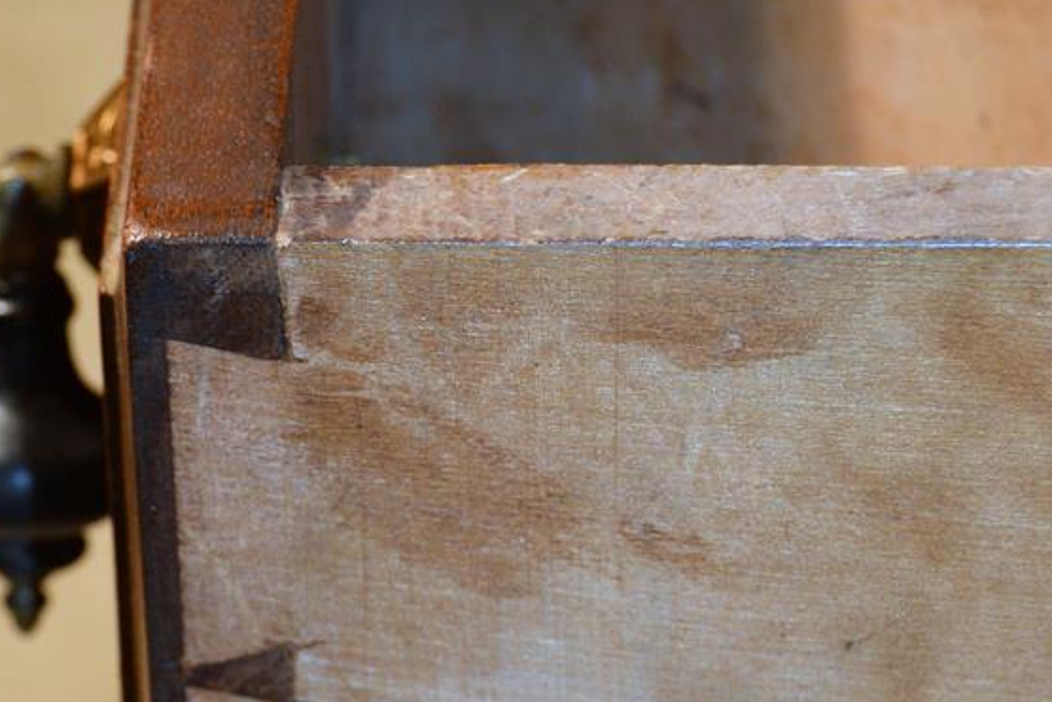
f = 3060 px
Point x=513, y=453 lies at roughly 270 millimetres from the camera.
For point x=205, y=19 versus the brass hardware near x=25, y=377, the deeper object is the brass hardware near x=25, y=377.
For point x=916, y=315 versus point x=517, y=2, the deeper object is point x=517, y=2.
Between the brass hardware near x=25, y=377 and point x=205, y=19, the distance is 79 millimetres.
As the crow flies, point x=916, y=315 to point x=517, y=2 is 152 millimetres.
